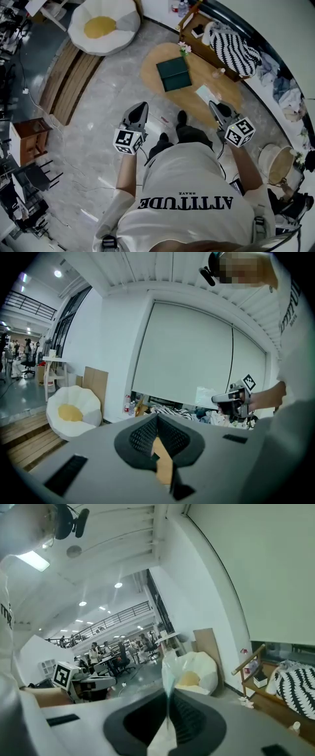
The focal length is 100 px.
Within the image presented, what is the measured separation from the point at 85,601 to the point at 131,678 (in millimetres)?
5257

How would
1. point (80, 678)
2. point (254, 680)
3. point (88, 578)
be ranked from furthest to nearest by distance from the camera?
point (88, 578) → point (254, 680) → point (80, 678)

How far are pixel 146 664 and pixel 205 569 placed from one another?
11.301 ft

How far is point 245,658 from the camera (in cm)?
80.4

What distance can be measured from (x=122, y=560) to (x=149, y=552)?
0.614m

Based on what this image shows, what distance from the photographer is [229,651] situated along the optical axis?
96.4 cm

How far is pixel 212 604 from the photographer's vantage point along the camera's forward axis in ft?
3.370

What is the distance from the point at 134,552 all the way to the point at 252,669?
273.0 centimetres

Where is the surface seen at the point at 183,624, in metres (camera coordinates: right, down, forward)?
(0.606, -0.138, 2.282)

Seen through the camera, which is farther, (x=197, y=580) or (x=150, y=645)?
(x=150, y=645)

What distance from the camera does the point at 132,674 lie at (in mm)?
2997

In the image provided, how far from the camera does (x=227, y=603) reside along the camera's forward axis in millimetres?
857

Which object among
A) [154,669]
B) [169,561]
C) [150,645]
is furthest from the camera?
[150,645]

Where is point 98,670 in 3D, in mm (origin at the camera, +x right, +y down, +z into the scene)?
(-2011, 1313, 2934)

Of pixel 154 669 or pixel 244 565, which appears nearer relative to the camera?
pixel 244 565

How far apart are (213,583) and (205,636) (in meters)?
0.841

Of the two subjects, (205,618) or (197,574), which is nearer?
(197,574)

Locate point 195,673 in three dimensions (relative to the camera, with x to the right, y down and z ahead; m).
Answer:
(0.632, 0.738, 1.500)

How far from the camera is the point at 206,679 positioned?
117.6 centimetres

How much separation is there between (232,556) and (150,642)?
393.8 centimetres

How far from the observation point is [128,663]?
3.494 meters

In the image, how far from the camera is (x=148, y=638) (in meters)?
4.359

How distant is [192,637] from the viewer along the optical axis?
2.023 m
